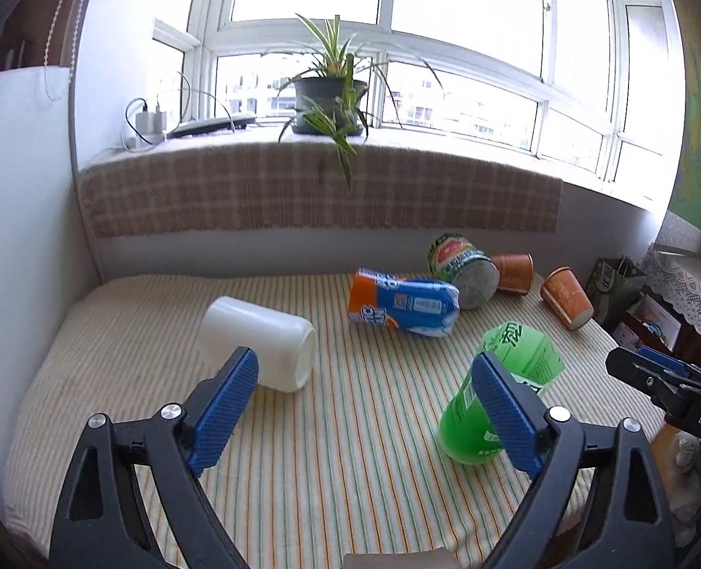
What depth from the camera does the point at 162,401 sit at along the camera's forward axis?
230 millimetres

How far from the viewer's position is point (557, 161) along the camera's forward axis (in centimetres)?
124.9

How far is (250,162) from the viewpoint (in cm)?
38.2

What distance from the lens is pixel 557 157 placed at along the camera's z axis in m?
1.252

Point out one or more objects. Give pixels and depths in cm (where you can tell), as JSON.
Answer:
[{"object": "potted plant", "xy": [328, 102]}, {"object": "blue-orange cup", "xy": [404, 305], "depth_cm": 32.1}, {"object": "white cup", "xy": [262, 343], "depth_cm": 23.5}, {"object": "green cut-bottle cup", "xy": [469, 428], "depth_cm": 18.2}]

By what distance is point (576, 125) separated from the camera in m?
1.145

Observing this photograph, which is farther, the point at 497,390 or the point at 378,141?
the point at 378,141

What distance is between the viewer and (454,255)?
1.257 feet

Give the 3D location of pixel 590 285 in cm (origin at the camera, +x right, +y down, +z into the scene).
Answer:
(72.0, 1.1, 66.1)

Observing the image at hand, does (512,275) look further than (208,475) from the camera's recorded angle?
Yes

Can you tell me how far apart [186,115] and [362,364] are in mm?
1124

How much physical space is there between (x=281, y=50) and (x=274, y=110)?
26.1 cm

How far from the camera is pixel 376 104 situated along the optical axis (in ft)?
3.328

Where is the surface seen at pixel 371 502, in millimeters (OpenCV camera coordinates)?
(14, 169, 179)

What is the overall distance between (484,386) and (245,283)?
1.266ft

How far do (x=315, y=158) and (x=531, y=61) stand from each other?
148.2 centimetres

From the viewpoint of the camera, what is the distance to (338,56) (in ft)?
1.444

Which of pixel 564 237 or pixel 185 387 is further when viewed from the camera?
pixel 564 237
